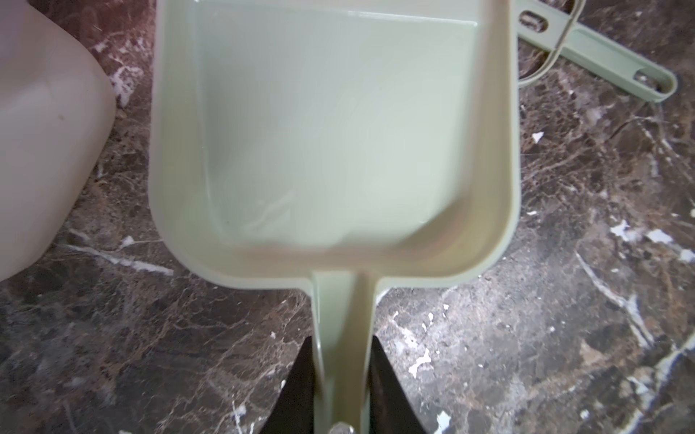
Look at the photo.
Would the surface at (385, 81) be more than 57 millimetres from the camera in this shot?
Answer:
Yes
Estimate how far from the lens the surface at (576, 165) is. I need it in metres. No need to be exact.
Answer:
0.17 metres
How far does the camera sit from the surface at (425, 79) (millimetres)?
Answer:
98 millimetres
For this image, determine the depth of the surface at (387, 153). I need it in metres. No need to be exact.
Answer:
0.10 metres
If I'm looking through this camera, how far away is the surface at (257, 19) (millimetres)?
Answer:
98 millimetres
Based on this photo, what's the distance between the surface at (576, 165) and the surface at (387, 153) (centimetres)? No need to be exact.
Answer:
16 centimetres
